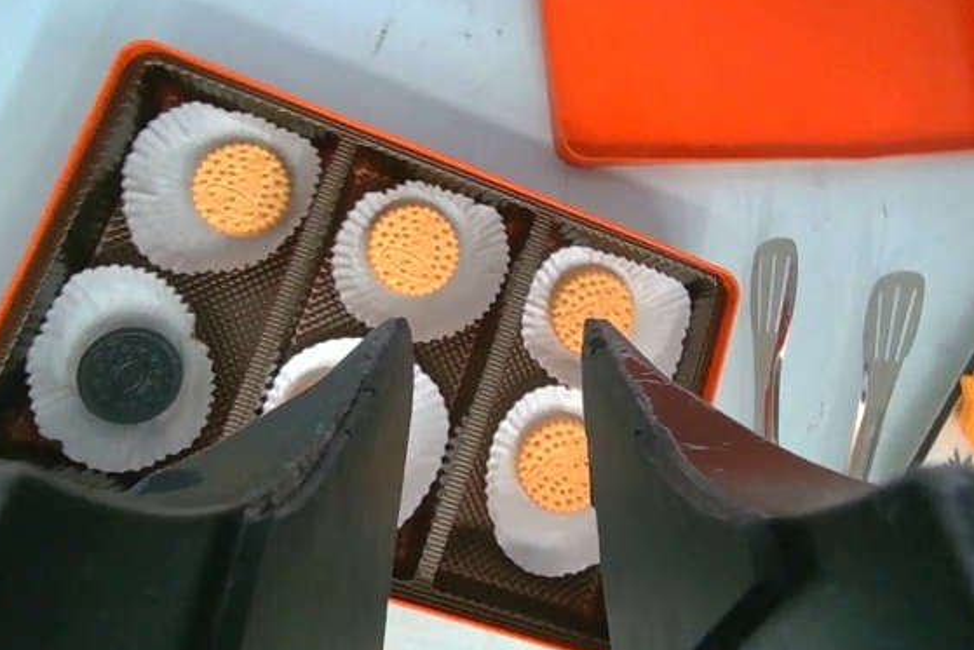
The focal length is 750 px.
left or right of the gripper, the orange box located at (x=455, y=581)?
left
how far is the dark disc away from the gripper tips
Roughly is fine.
26 centimeters
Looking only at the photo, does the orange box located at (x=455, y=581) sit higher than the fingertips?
no
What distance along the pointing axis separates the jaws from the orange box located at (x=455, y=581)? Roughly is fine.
3 centimeters
